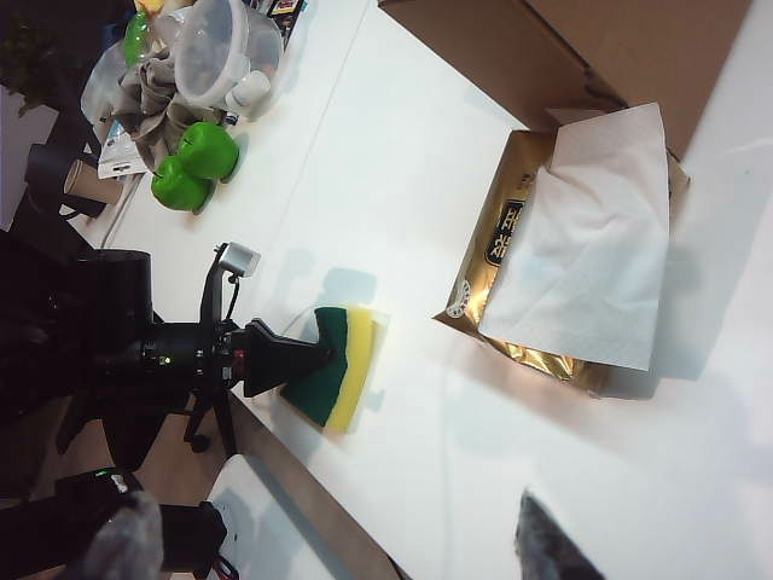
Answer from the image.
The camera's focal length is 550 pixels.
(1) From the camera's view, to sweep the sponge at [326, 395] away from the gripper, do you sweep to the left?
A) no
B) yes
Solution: B) yes
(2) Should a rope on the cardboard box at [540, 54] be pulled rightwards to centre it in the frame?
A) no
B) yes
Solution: A) no
